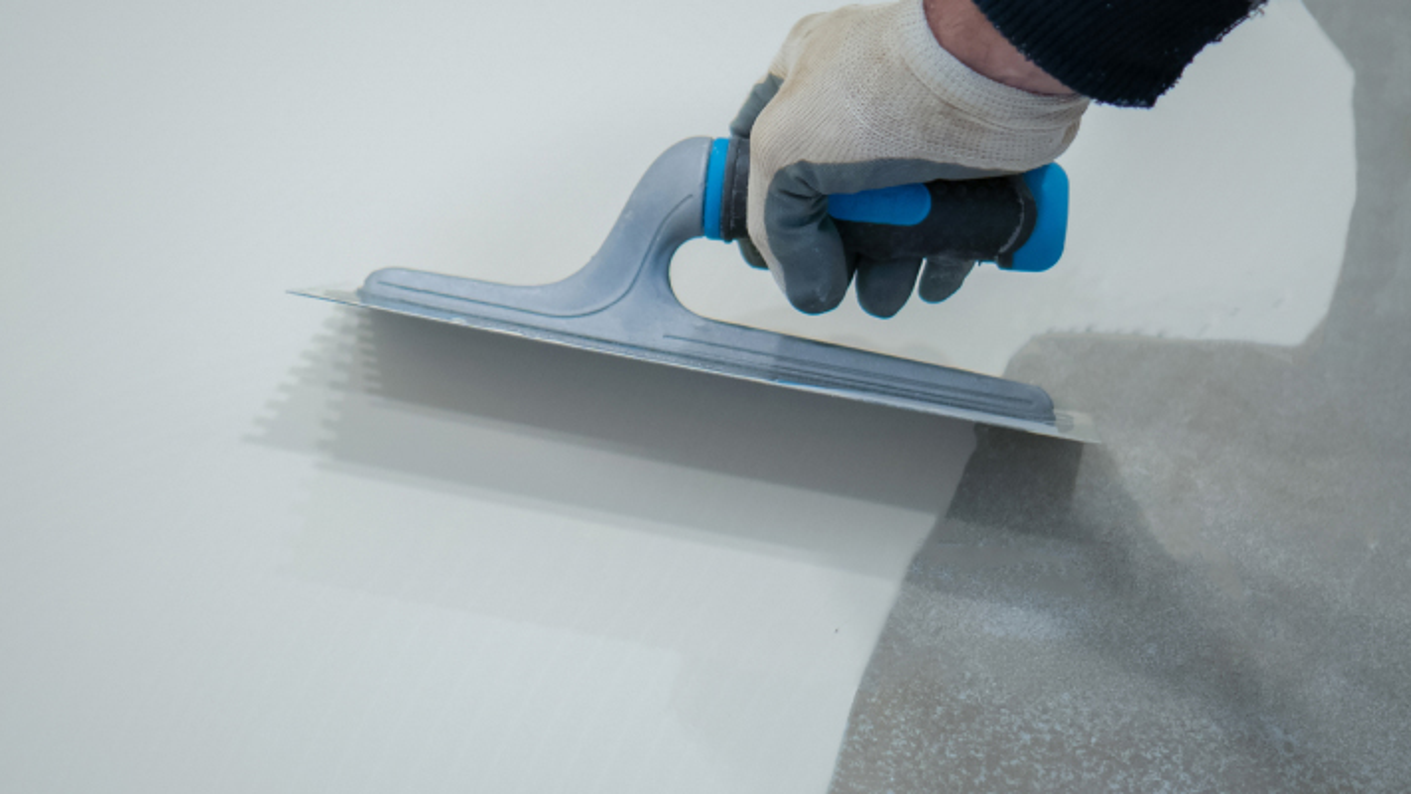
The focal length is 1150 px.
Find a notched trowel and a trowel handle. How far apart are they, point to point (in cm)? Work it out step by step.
Notched trowel: at (753, 354), depth ≈ 42.2 cm
Trowel handle: at (919, 213), depth ≈ 37.7 cm
Gap in the image plane ≈ 6.7 cm
Depth gap = 42.2 - 37.7 = 4.5 cm
Total distance = √(gap in the image plane² + depth gap²) = √(6.7² + 4.5²) = 8.1 cm
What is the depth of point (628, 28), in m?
0.515
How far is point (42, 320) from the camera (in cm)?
46.6
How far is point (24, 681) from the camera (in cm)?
43.3
